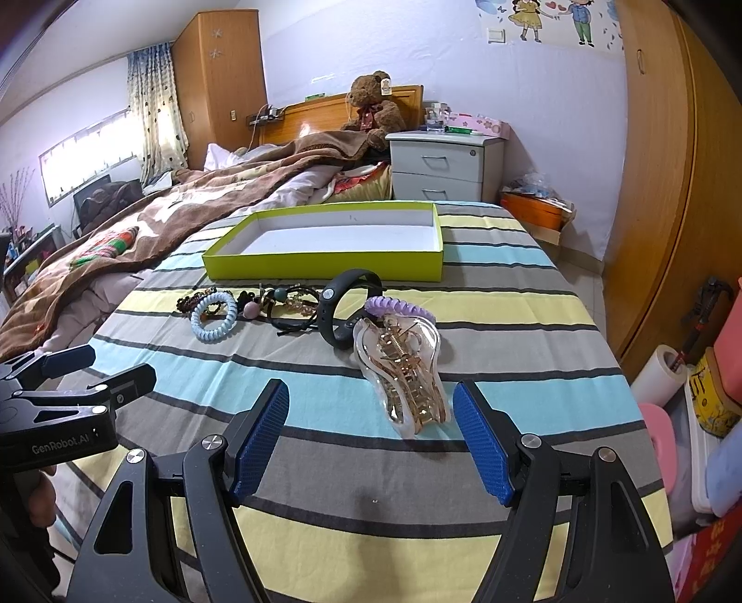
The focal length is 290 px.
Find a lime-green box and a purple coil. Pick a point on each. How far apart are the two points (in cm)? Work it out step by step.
Lime-green box: at (395, 239), depth: about 35.0 cm
Purple coil: at (377, 306), depth: about 18.7 cm
Offset in the image plane: about 9.1 cm
Depth offset = 35.0 - 18.7 = 16.3 cm
Total distance = sqrt(offset in the image plane^2 + depth offset^2) = sqrt(9.1^2 + 16.3^2) = 18.7 cm
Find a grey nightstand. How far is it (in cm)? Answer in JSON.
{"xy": [434, 166], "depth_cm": 96.9}
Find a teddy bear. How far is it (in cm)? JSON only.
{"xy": [380, 118], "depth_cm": 106.0}
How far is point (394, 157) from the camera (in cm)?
103.3
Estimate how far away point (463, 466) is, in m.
0.135
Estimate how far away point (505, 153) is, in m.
1.125
